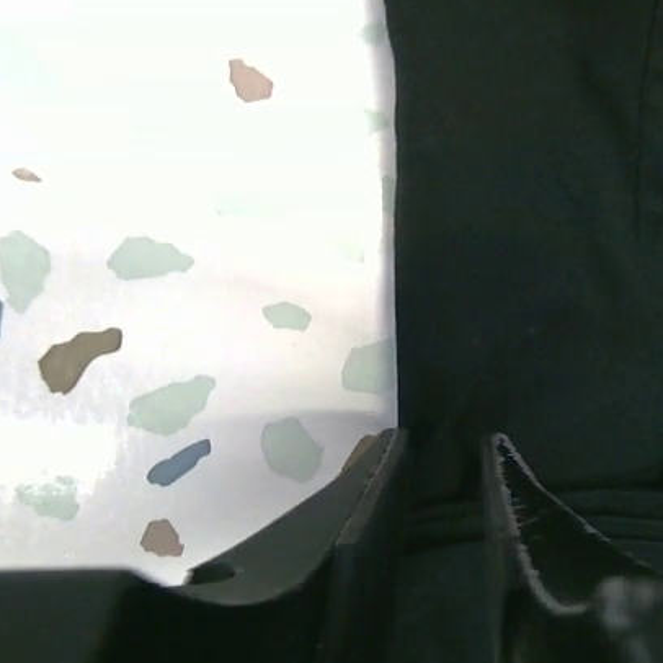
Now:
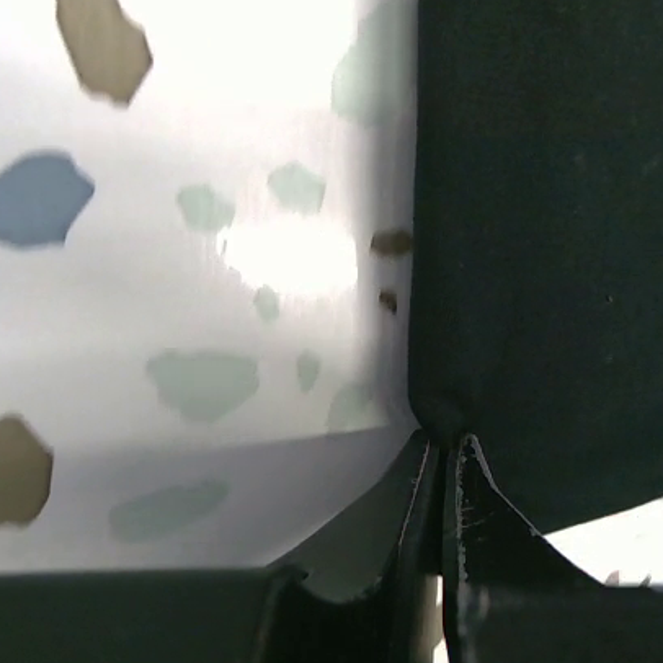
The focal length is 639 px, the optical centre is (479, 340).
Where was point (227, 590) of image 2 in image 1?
on the gripper
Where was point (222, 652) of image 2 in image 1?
on the gripper
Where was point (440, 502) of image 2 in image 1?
on the gripper
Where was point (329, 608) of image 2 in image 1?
on the gripper
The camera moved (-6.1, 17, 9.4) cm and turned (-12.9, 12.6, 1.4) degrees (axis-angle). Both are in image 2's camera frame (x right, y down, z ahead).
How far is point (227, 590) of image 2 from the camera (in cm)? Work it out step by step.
Same point in image 1: it moves with the camera, so can't triangulate
Depth by eye ≈ 3.3 cm
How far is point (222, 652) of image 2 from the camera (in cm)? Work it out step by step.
Same point in image 1: it moves with the camera, so can't triangulate
Depth by eye ≈ 3.1 cm
